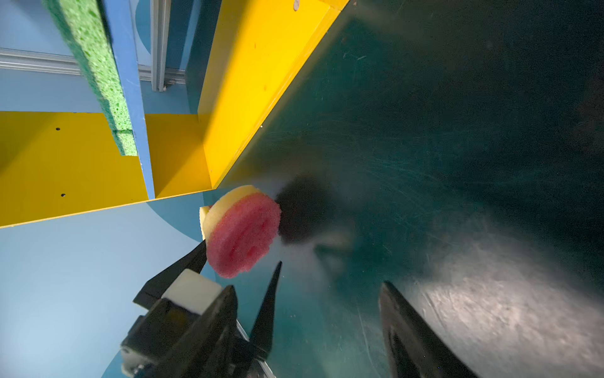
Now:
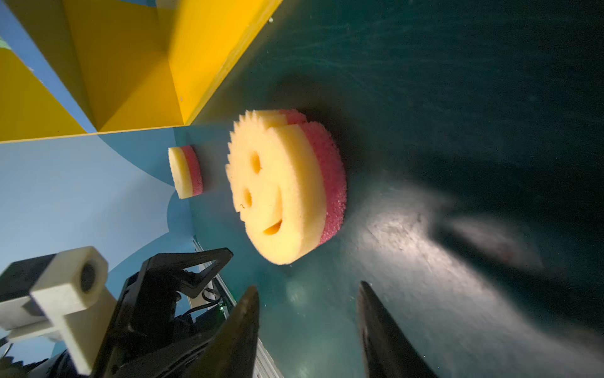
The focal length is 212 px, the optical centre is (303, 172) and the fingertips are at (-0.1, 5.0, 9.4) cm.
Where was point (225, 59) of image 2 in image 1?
[239, 145]
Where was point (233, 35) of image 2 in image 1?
[243, 133]
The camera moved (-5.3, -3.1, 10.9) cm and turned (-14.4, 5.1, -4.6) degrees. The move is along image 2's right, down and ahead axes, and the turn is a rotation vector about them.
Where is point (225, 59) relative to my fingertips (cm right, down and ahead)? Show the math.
Match in image 1: (239, 145)
Lens distortion: small, but non-square pixels can throw off triangulation
Depth by eye ≈ 21.1 cm
Right of the camera ≈ -7.8 cm
Down from the camera ≈ -10.5 cm
From the fingertips = (right, down, depth) − fingertips = (-7.8, -10.5, 21.1) − (-0.1, 5.0, 9.4) = (-7.7, -15.5, 11.7) cm
Between the fingers? no
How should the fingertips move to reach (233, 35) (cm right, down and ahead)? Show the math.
Match in image 1: (243, 133)
Lens distortion: small, but non-square pixels can throw off triangulation
Depth by eye ≈ 18.9 cm
Right of the camera ≈ -6.3 cm
Down from the camera ≈ -11.4 cm
From the fingertips = (right, down, depth) − fingertips = (-6.3, -11.4, 18.9) − (-0.1, 5.0, 9.4) = (-6.2, -16.4, 9.5) cm
Between the fingers? no
